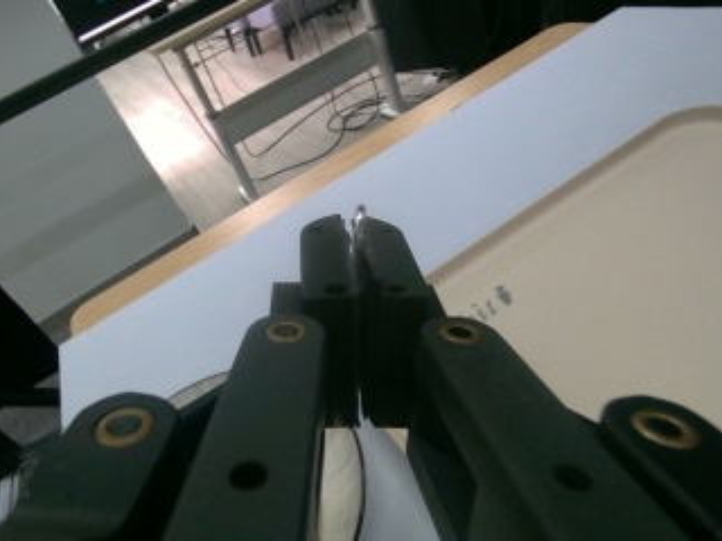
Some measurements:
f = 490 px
how far away is the spot at x=7, y=327 from the camera in this shot
I need it in centimeters.

121.0

Which is nearer to us in this shot, the spot at x=441, y=517 or the spot at x=623, y=233?

spot at x=441, y=517

Would you say the spot at x=32, y=424 sits under 80 centimeters away from the camera? Reply YES or NO.

NO

Can you see whether the spot at x=639, y=107 or the spot at x=57, y=111 is farther from the camera?

spot at x=57, y=111

Say the depth of the spot at x=131, y=377. I need it in centimeters.

40.7

